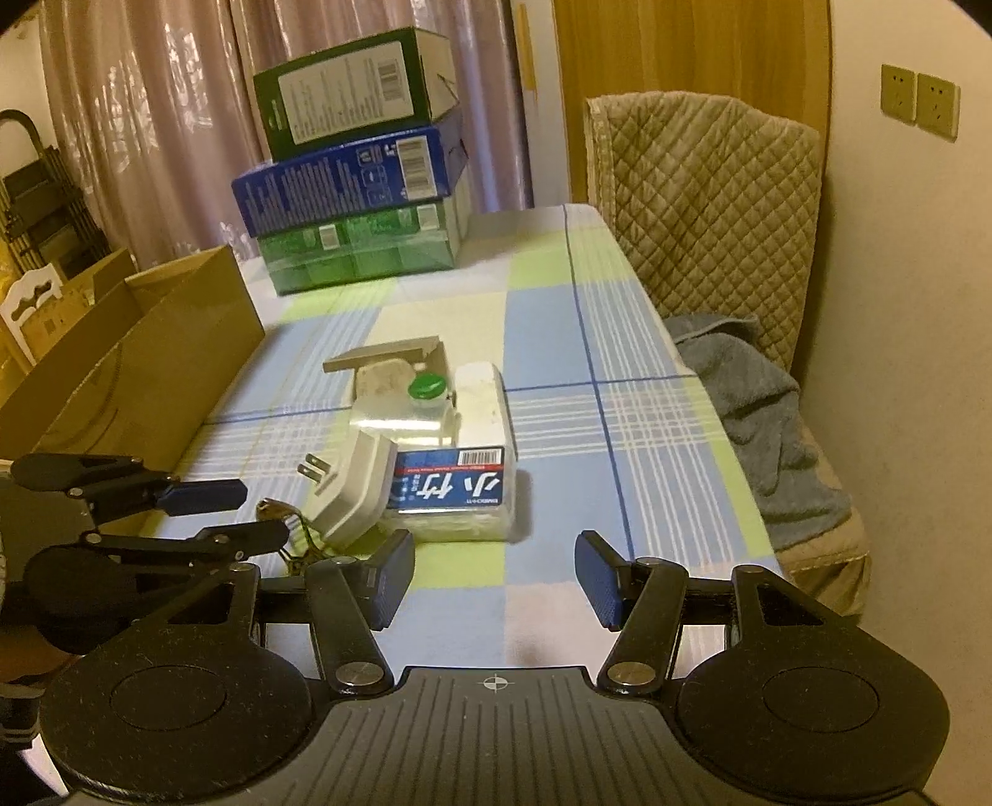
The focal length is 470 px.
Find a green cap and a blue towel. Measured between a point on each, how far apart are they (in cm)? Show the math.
Green cap: at (426, 388), depth ≈ 34.4 cm
Blue towel: at (763, 422), depth ≈ 62.5 cm
Gap across the image ≈ 46.1 cm
Depth gap = 62.5 − 34.4 = 28.1 cm
Distance = √(gap across the image² + depth gap²) = √(46.1² + 28.1²) = 54.0 cm
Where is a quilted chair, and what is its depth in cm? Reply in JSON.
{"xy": [701, 205], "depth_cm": 61.3}
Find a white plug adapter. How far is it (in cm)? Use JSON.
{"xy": [357, 490], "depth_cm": 25.5}
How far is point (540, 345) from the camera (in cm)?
41.9
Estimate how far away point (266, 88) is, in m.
0.38
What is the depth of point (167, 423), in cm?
35.3
